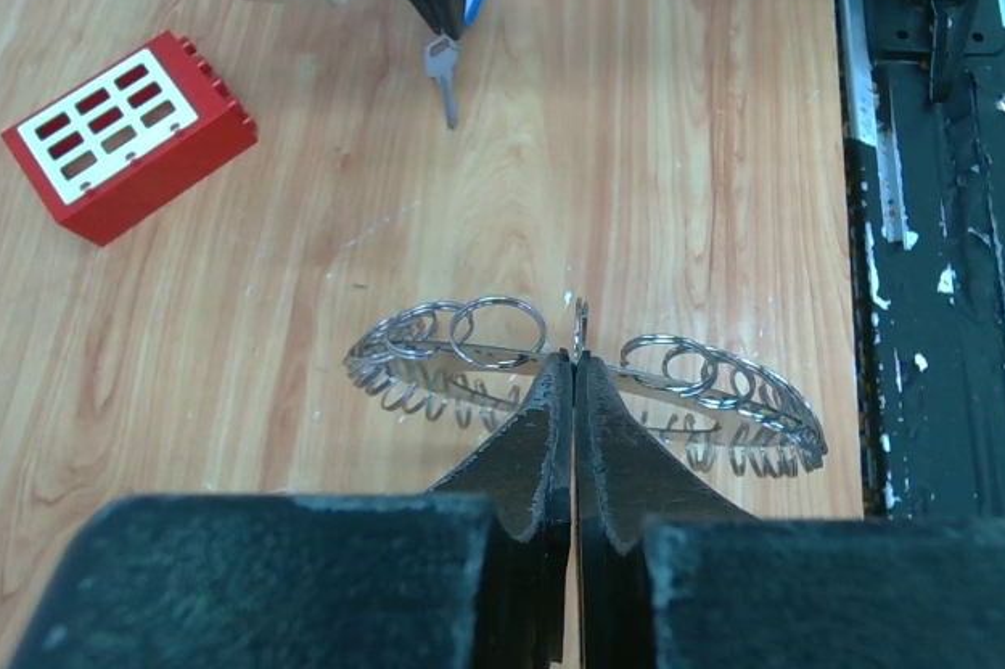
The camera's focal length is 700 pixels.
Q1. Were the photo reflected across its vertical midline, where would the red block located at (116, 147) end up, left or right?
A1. right

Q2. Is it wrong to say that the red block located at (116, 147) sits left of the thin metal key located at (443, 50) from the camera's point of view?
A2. no

